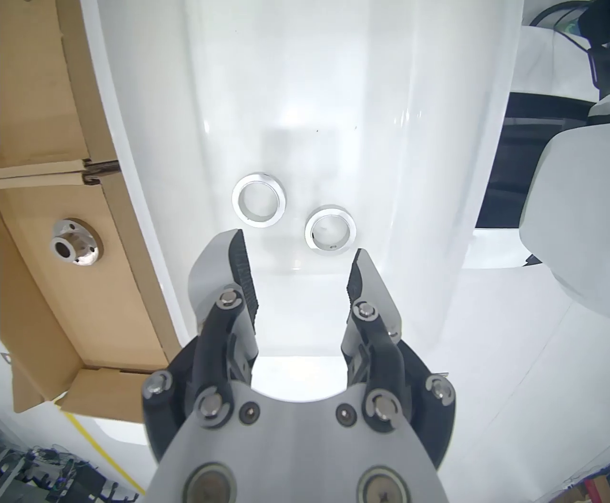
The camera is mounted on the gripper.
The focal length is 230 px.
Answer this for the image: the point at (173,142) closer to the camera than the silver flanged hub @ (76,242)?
yes
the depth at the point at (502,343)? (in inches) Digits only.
48.1
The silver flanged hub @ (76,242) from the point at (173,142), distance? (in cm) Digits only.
15.4
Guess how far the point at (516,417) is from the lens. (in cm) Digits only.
157.8
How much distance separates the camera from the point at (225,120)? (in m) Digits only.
0.189
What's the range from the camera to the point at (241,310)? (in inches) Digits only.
3.4
